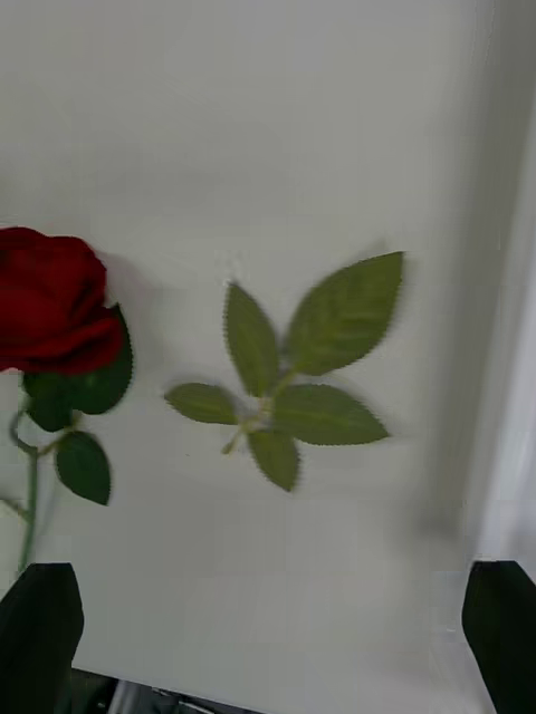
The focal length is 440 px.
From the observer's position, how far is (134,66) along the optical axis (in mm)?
214

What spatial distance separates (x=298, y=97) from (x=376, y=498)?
210 millimetres

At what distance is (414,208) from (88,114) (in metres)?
0.173

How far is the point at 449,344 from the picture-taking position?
21.2 centimetres

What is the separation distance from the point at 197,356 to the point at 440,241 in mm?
140

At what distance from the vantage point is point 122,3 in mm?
207

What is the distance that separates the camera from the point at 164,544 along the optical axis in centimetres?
30.3

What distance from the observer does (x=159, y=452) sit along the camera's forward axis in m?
0.280

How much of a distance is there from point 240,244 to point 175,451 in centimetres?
13.5

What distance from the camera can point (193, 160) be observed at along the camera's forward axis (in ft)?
0.721

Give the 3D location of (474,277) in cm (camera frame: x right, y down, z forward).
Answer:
(9.7, -3.7, 20.1)

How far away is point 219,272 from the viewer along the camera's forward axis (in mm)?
234

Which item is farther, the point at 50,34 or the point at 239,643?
the point at 239,643

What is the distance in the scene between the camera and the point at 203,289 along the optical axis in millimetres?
239

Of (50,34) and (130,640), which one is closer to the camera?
(50,34)

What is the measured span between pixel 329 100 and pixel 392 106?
28mm

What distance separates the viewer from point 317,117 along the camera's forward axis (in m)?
0.199

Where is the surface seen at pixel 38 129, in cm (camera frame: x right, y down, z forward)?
(-12.2, -12.5, 23.7)

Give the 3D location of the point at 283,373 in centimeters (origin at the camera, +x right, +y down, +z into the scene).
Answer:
(1.1, 0.8, 23.7)

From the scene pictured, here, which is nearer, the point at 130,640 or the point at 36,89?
the point at 36,89

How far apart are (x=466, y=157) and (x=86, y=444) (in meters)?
0.273
